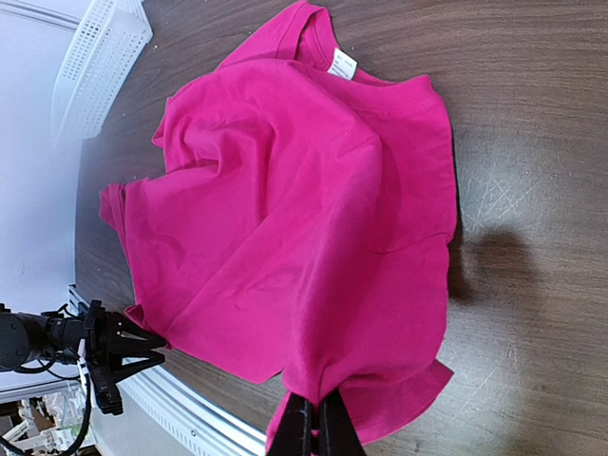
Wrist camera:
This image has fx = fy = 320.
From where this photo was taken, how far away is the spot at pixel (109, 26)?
38 centimetres

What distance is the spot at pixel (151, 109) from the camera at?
45 centimetres

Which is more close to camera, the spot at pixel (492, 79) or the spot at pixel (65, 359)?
The spot at pixel (492, 79)

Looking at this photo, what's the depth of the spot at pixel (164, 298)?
38 centimetres

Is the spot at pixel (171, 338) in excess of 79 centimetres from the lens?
Nope

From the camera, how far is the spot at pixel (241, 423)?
33 centimetres

